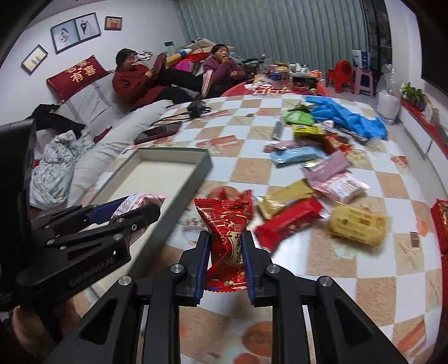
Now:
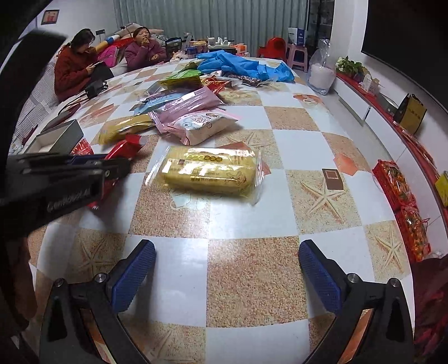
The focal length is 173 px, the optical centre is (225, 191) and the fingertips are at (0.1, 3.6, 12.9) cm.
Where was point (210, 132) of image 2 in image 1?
[350, 197]
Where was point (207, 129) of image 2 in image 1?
[350, 196]
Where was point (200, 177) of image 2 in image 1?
[355, 235]
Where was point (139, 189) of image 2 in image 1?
[308, 240]
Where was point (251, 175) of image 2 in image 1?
[381, 239]
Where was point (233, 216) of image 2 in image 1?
[368, 264]
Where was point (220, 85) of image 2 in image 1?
[347, 148]
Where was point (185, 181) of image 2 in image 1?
[345, 237]
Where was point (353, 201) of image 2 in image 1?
[423, 256]
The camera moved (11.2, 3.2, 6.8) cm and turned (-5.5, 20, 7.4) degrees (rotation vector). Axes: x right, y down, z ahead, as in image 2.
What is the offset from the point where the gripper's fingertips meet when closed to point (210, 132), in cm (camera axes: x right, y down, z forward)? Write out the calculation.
Same point in image 1: (350, 197)
Lens distortion: too large to triangulate
Depth ~ 17.3 cm
Right of the camera ~ -1.6 cm
Down from the camera ~ -6.2 cm
Offset = (right, down, depth) - fingertips = (-1.6, -6.2, 17.3) - (0.1, 3.6, 12.9) = (-1.7, -9.8, 4.4) cm
Between the fingers? no
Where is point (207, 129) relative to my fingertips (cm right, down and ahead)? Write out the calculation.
Same point in image 1: (350, 196)
Lens distortion: too large to triangulate
Depth ~ 16.8 cm
Right of the camera ~ -1.9 cm
Down from the camera ~ -6.3 cm
Offset = (right, down, depth) - fingertips = (-1.9, -6.3, 16.8) - (0.1, 3.6, 12.9) = (-2.0, -9.9, 3.9) cm
Between the fingers? no
